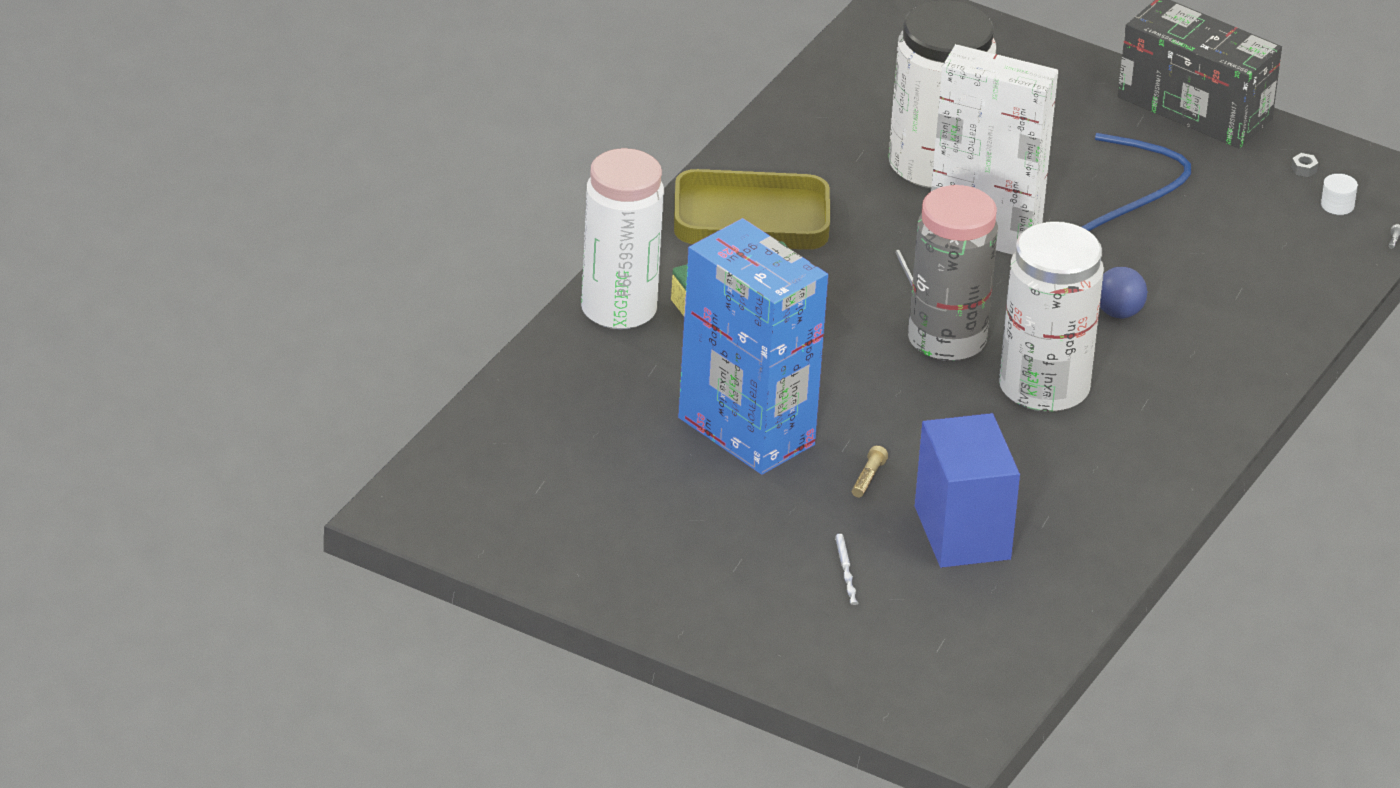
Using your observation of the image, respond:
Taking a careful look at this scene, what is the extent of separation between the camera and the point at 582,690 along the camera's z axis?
19.690 feet

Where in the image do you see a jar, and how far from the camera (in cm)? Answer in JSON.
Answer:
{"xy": [953, 273], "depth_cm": 489.8}

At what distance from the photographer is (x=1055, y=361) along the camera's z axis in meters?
4.874

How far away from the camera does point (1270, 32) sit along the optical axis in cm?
698.0

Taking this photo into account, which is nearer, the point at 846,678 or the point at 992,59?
the point at 846,678

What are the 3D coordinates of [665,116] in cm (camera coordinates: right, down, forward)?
(-3.9, -31.2, 678.7)

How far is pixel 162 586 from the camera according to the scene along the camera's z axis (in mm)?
6096

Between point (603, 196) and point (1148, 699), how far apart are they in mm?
1336

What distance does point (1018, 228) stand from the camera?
16.609 feet

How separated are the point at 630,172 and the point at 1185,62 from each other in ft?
1.886

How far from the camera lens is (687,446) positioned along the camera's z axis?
4.854 meters

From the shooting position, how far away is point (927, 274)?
16.110 ft

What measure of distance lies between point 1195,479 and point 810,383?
1.055 feet

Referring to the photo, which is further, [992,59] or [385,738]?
[385,738]

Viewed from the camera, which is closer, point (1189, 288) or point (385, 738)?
point (1189, 288)

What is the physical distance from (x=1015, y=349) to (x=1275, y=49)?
477 millimetres

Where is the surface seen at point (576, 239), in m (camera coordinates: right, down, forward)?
(-0.135, -0.169, 6.596)

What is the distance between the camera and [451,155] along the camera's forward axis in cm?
670.8
